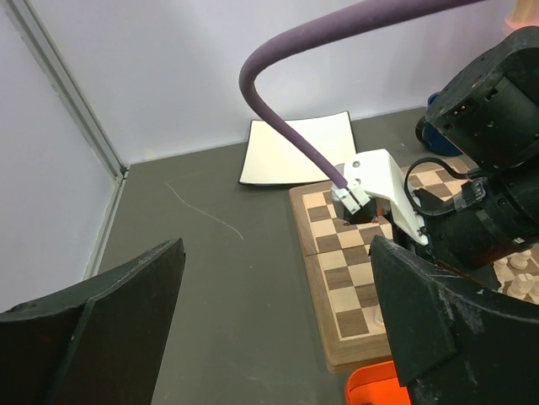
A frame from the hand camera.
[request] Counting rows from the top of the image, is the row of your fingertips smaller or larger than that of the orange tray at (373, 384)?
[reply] Smaller
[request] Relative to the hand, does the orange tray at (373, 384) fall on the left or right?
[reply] Right
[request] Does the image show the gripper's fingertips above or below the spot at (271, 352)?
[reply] Above
